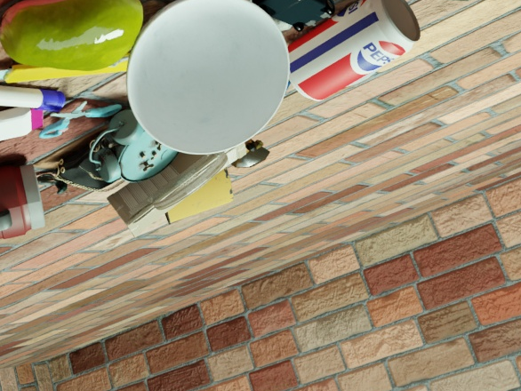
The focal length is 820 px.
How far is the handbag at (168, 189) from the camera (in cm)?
94.1
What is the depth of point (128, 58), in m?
0.763
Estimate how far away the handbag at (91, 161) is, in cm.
99.7
